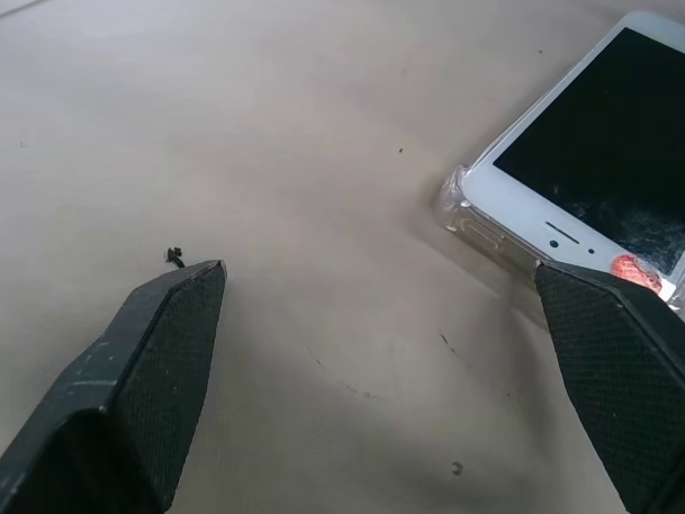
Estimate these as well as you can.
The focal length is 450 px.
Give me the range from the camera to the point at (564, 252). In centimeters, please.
10.7 cm
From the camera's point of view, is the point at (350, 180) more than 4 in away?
yep
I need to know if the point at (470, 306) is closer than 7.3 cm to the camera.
nope
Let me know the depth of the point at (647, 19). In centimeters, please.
16.6 cm
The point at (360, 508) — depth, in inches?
3.3 in
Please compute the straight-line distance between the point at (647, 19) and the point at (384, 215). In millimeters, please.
139 mm
